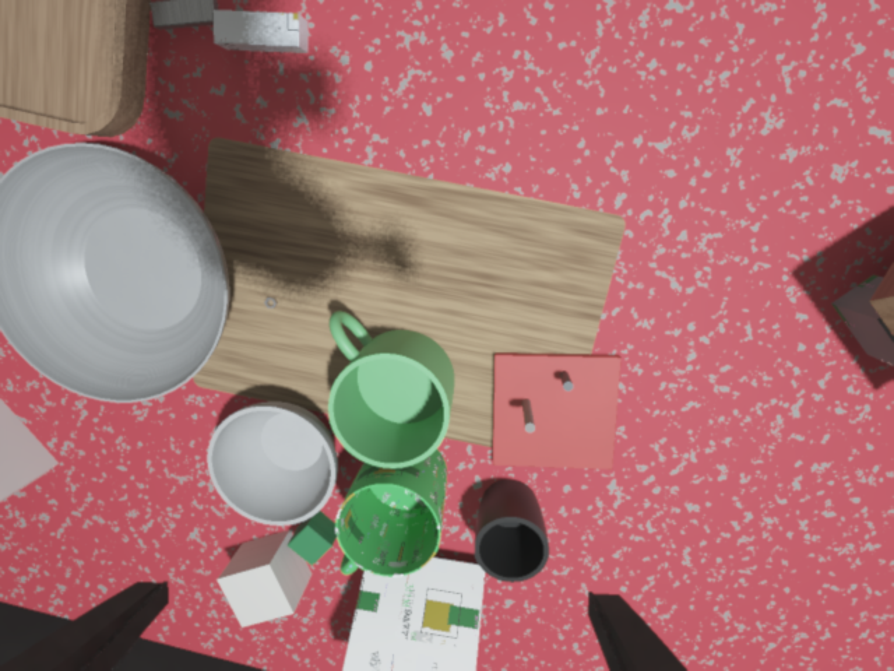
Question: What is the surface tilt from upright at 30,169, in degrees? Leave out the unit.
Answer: 20

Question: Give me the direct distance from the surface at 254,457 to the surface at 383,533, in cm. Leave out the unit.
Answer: 14.5

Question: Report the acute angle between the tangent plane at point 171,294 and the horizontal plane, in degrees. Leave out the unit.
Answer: 0

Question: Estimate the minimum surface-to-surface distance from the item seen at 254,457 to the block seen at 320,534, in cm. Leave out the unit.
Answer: 2.2

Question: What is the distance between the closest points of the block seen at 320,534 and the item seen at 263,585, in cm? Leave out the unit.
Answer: 0.9

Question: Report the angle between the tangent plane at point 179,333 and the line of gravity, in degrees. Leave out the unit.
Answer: 54

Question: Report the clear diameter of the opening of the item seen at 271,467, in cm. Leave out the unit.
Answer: 10.8

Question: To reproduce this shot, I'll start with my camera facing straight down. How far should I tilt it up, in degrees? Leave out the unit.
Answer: 16

